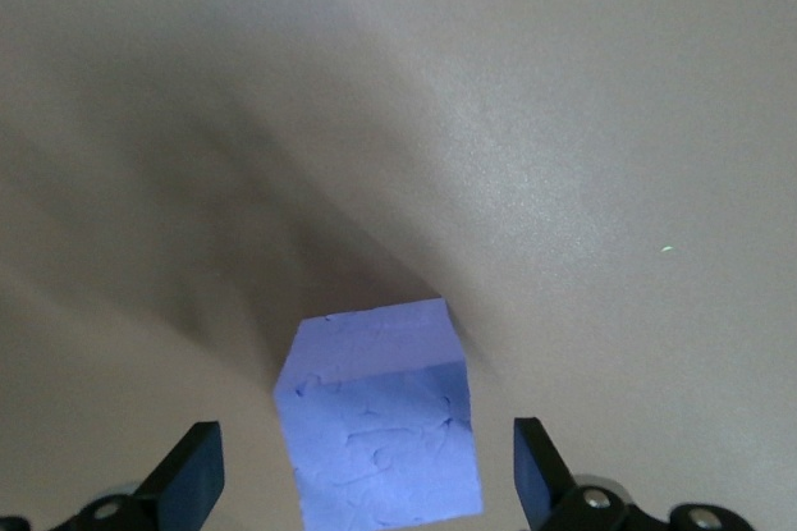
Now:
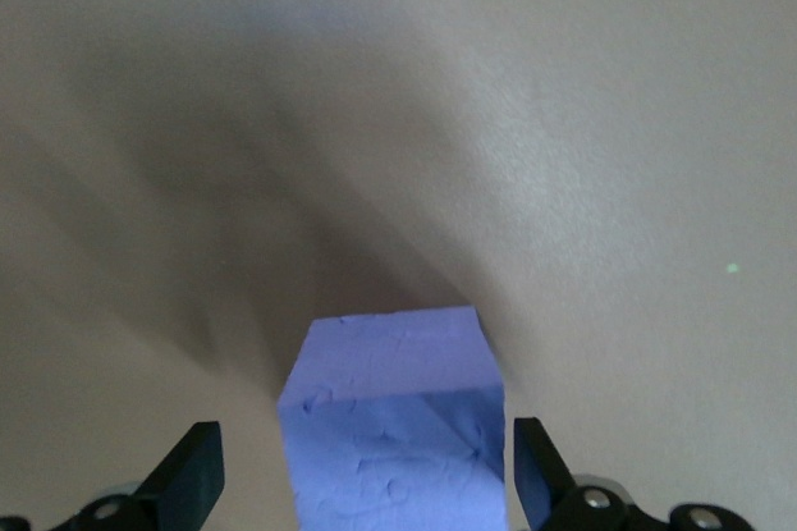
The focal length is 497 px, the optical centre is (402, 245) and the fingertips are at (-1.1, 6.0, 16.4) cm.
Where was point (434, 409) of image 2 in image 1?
[409, 384]
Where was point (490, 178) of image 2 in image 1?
[449, 184]
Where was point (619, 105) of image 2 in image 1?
[557, 113]
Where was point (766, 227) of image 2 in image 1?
[693, 210]
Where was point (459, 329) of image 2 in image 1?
[430, 318]
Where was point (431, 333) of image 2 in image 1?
[406, 323]
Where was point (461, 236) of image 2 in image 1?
[427, 236]
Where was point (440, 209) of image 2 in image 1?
[407, 213]
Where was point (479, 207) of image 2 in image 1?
[441, 210]
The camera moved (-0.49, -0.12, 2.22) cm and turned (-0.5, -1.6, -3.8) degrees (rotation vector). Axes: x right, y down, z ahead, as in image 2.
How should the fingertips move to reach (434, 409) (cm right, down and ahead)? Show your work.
Same point in image 1: (409, 384)
Lens distortion: small
With the camera's turn undone = (409, 384) rotated by (0.5, 1.6, 3.8) degrees = (414, 380)
Shift in y = 380 - 409 = -29 px
Pixels from centre = 380 - 245 = 135 px
Depth = (focal length · move down - pixels from centre · move ahead) / shift = (497 · (-0.12) - 135 · 2.22) / (-29) = (-59.64 - 299.7) / (-29) = -359.34 / (-29) = 12.4 cm
Right of the camera = (x - centre x) · depth / focal length = (434 - 402) · 12.4 / 497 = 0.8 cm
Down from the camera = (y - centre y) · depth / focal length = (409 - 245) · 12.4 / 497 = 4.1 cm
Offset = (right, down, depth) - fingertips = (0.8, 4.1, 12.4) - (-1.1, 6.0, 16.4) = (1.9, -1.9, -4.0) cm
Between the fingers? no
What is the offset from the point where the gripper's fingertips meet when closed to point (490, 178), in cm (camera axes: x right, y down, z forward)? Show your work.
Same point in image 1: (449, 184)
Lens distortion: small
With the camera's turn undone = (449, 184) rotated by (0.5, 1.6, 3.8) degrees = (467, 183)
Shift in x = 467 - 490 = -23 px
Pixels from centre = 467 - 402 = 65 px
Depth = (focal length · move right - pixels from centre · move ahead) / shift = (497 · (-0.49) - 65 · 2.22) / (-23) = (-243.53 - 144.3) / (-23) = -387.83 / (-23) = 16.9 cm
Right of the camera = (x - centre x) · depth / focal length = (490 - 402) · 16.9 / 497 = 3.0 cm
Down from the camera = (y - centre y) · depth / focal length = (178 - 245) · 16.9 / 497 = -2.3 cm
Offset = (right, down, depth) - fingertips = (3.0, -2.3, 16.9) - (-1.1, 6.0, 16.4) = (4.1, -8.3, 0.5) cm
Between the fingers? no
